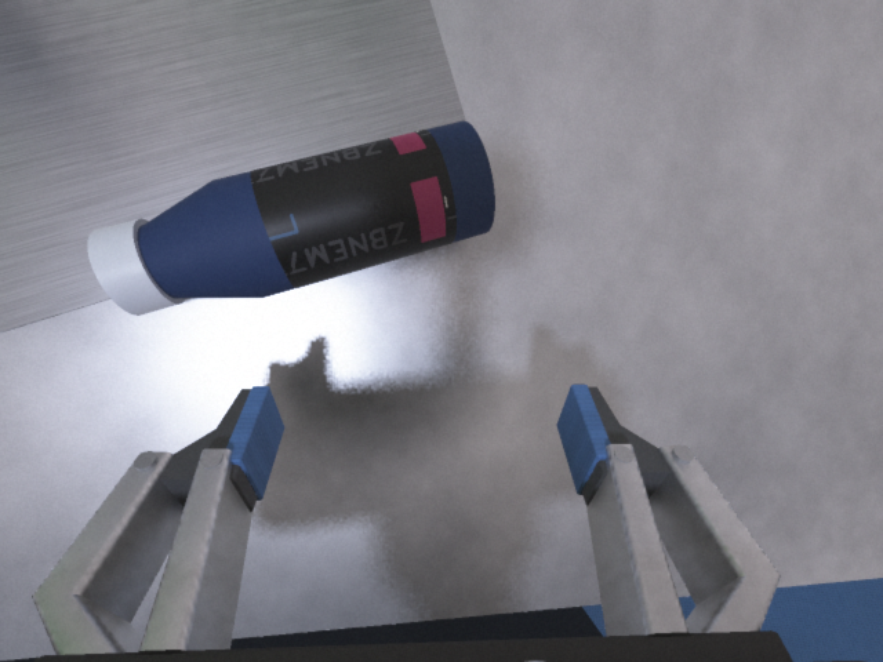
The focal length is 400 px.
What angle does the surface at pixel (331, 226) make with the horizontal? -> 17°
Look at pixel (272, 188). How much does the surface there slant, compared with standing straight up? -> 61°
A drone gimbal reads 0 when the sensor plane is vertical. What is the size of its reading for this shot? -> 76°
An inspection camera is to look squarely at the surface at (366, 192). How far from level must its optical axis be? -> 87°
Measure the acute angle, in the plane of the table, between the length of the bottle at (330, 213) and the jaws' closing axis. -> 17°
